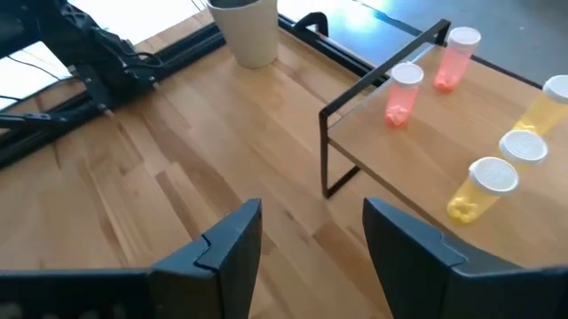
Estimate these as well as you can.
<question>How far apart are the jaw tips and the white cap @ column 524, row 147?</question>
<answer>6.9 inches.</answer>
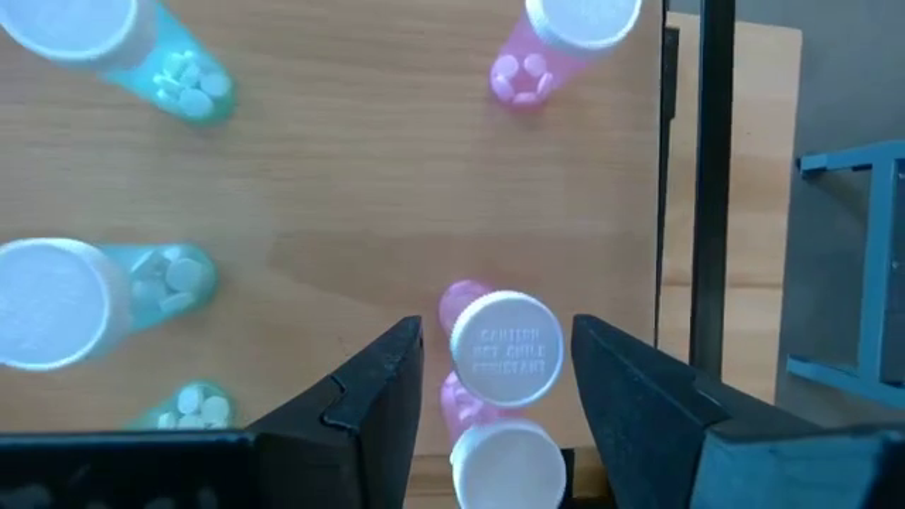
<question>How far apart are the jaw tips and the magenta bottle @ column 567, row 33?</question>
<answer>2.8 inches.</answer>
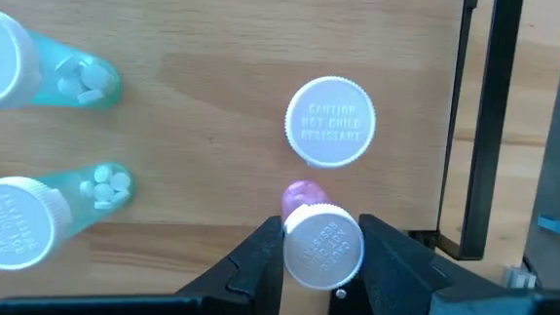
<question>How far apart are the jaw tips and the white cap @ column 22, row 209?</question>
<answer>3.6 inches.</answer>
